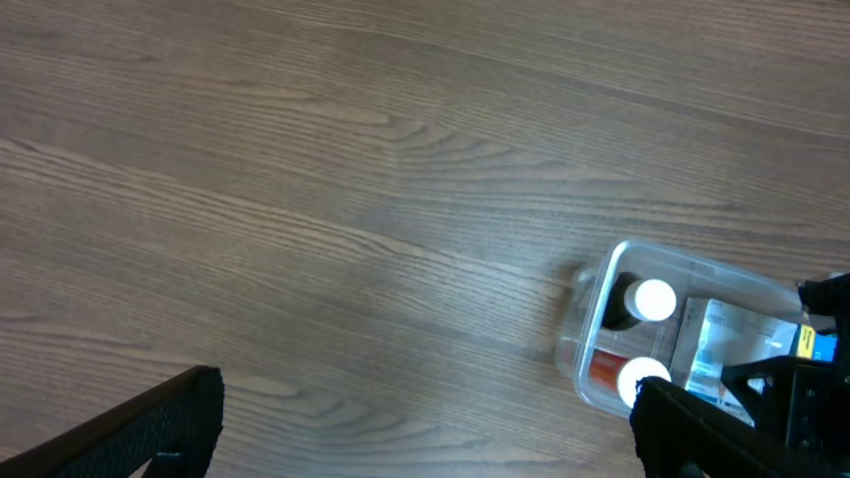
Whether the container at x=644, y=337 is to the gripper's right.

yes

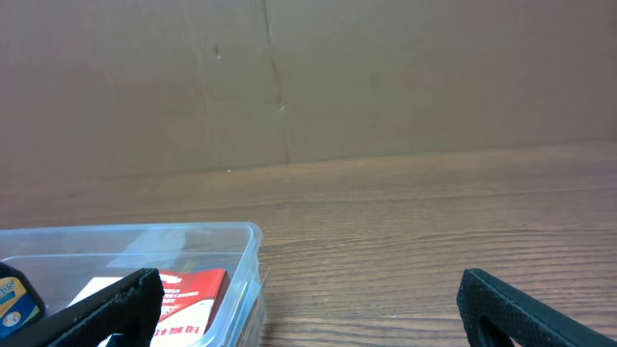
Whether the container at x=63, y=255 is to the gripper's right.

no

